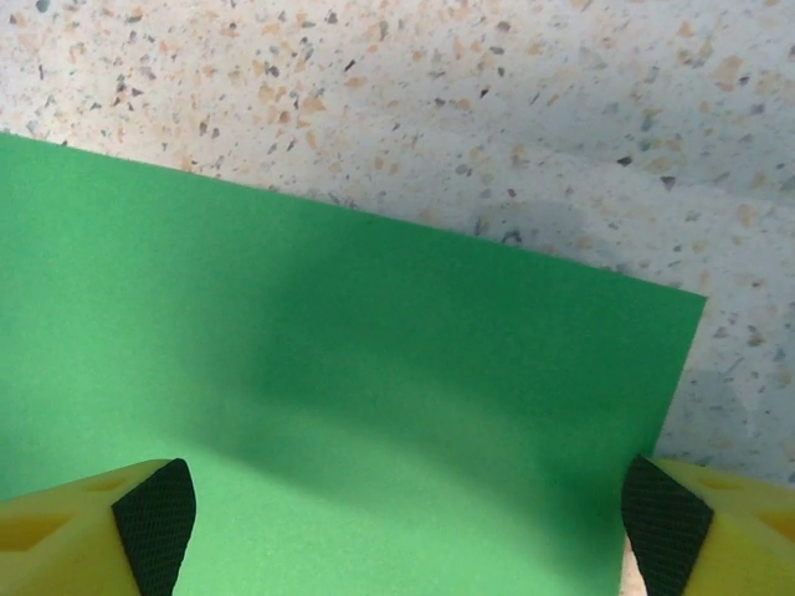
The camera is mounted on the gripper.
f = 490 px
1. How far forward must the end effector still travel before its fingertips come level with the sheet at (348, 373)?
About 1.8 centimetres, forward only.
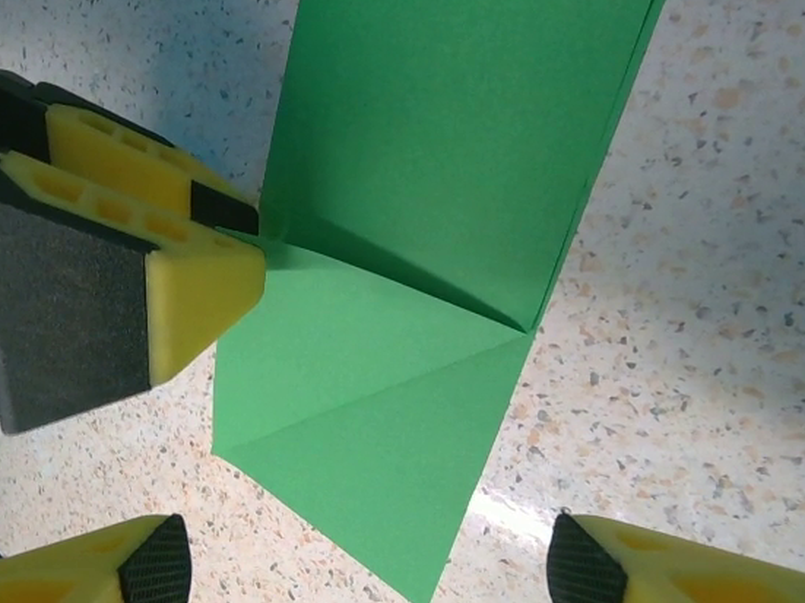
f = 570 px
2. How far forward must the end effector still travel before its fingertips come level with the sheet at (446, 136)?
About 8.6 centimetres, forward only.
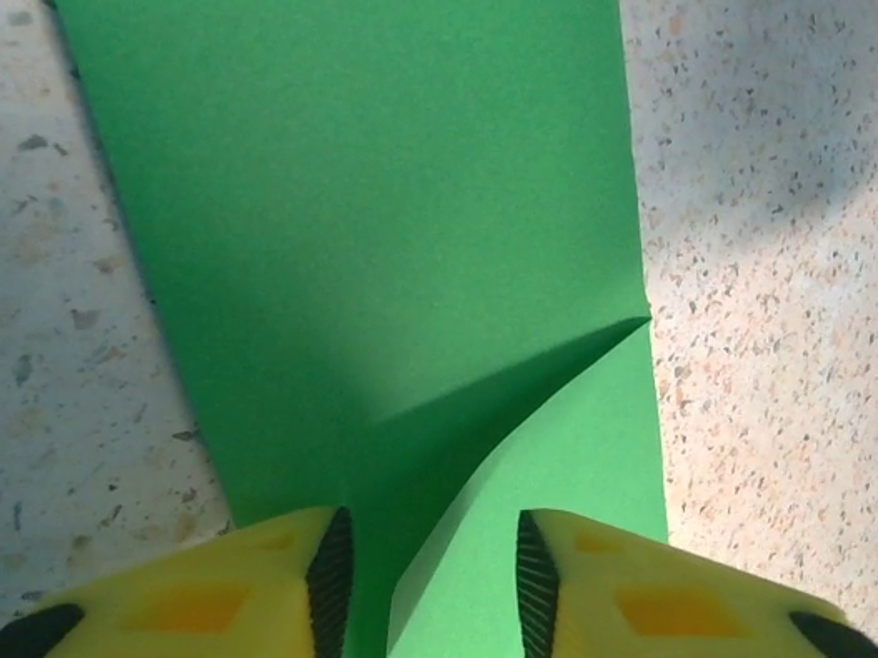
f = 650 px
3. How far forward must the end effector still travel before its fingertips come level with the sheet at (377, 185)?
About 3.2 centimetres, forward only.
